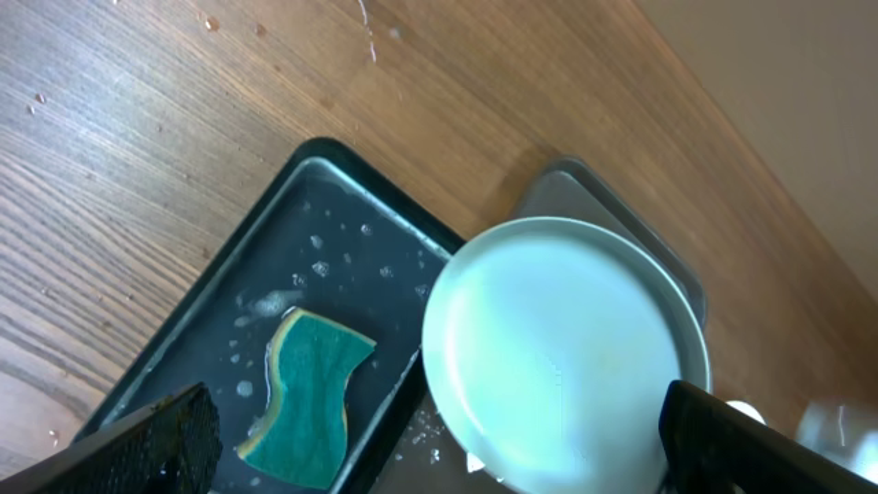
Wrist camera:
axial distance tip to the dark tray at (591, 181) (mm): 378
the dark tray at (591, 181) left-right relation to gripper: right
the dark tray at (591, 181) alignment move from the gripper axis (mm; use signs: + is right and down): [158, 71]
